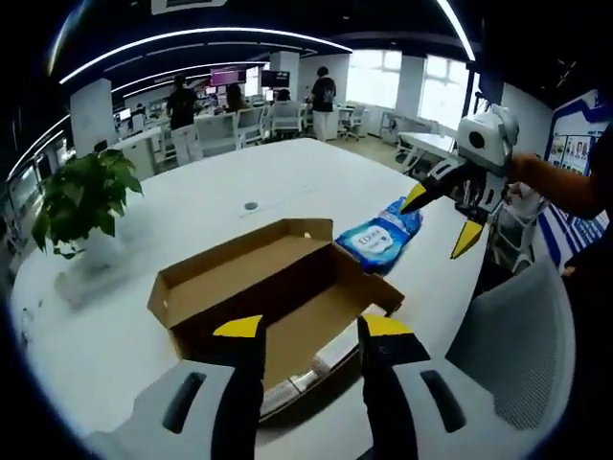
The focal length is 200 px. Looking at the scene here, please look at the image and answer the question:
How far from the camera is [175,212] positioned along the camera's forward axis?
0.53m

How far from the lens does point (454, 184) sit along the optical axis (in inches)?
8.80

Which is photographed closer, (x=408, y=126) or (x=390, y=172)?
(x=390, y=172)

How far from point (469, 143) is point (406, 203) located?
0.393 ft

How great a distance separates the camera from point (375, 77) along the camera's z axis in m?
4.12

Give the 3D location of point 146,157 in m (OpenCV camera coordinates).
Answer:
(-2.388, -1.003, 2.006)

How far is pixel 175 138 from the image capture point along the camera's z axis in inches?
79.02

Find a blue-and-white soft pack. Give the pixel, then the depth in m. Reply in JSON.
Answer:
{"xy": [377, 235], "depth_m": 0.446}

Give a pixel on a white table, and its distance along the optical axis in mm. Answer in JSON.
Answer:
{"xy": [192, 205], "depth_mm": 559}

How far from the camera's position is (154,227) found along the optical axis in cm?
46.0

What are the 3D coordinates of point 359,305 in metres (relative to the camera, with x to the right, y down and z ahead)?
(0.081, 0.136, 0.333)

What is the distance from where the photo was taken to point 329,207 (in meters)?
0.59

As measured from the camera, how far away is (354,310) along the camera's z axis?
1.074 feet

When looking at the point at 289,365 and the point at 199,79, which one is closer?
the point at 289,365

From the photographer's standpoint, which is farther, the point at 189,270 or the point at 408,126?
the point at 408,126

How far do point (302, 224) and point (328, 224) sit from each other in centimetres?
7.6

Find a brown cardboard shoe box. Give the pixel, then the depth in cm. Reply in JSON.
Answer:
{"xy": [263, 287], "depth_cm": 27.3}

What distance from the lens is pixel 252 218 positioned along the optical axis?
52.5 centimetres

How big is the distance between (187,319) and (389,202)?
0.64 metres

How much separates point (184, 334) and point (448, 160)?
43.4 cm
